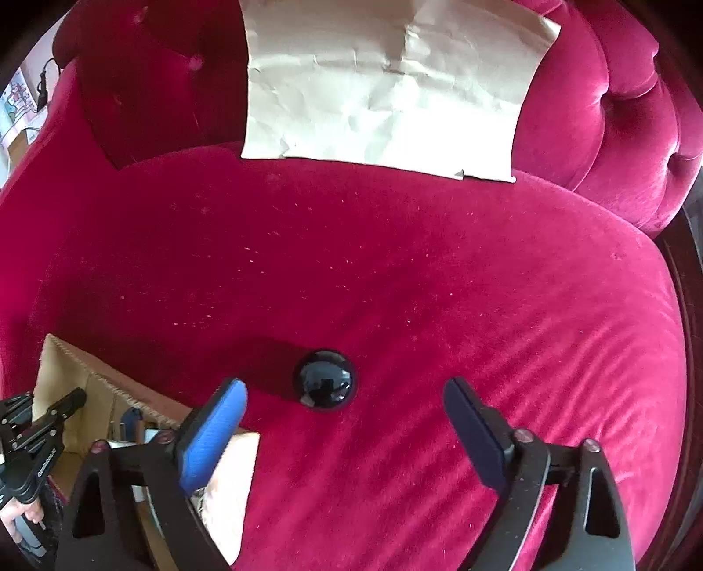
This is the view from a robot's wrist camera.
the crumpled cream paper sheet at (387, 88) camera depth (centimetres) ... 21
the spot at (435, 90) camera depth (centimetres) ... 20
the glossy black ball at (324, 385) camera depth (centimetres) ... 14
